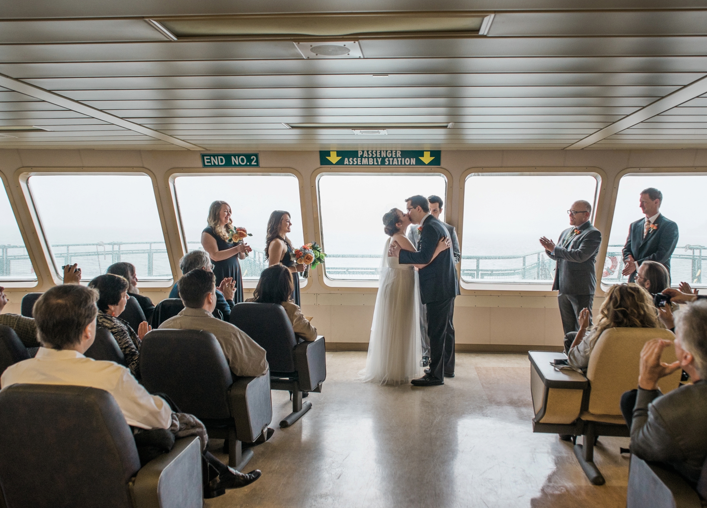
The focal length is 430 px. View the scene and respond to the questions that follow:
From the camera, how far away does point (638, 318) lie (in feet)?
7.93

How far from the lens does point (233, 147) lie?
18.1 feet

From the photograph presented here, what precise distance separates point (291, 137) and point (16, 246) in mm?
4694

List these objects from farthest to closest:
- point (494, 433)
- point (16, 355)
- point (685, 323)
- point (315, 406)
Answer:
point (315, 406)
point (494, 433)
point (16, 355)
point (685, 323)

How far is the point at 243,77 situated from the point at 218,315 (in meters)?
1.71

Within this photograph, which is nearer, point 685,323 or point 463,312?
point 685,323

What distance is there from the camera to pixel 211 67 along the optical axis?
2396 millimetres

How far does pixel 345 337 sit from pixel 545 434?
3158 mm

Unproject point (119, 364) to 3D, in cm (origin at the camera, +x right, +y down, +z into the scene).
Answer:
(-93, 44, 173)

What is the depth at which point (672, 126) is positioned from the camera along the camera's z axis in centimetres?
383

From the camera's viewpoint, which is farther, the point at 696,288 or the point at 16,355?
the point at 696,288

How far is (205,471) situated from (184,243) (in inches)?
172

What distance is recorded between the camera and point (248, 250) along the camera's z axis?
4.92 m

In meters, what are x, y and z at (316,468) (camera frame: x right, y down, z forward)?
(-0.24, 1.41, 2.80)

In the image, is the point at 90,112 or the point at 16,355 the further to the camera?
the point at 90,112

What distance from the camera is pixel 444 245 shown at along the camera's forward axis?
4.40m

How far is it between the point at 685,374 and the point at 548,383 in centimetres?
96

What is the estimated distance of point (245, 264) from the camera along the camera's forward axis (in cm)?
649

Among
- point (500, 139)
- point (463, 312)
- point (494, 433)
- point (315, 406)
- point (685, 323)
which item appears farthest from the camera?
point (463, 312)

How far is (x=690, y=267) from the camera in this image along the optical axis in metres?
5.81

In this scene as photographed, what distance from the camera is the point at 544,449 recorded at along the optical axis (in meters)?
3.01

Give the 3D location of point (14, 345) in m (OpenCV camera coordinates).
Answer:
(-1.83, 0.50, 2.38)

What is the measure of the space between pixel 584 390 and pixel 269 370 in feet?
7.26
